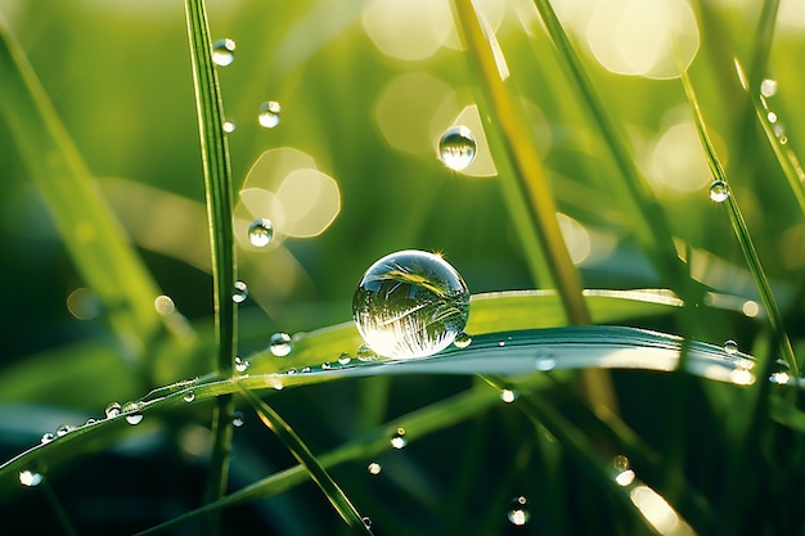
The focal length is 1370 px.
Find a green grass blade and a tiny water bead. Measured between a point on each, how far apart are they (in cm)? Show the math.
Green grass blade: at (742, 234), depth ~ 6.0 cm
Tiny water bead: at (410, 305), depth ~ 6.3 cm
Gap in the image plane ~ 1.5 cm
Depth gap = 6.3 - 6.0 = 0.3 cm
Straight-line distance = sqrt(gap in the image plane**2 + depth gap**2) = sqrt(1.5**2 + 0.3**2) = 1.5 cm
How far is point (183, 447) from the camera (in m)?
0.082
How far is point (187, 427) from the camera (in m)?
0.084
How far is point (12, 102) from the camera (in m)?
0.081
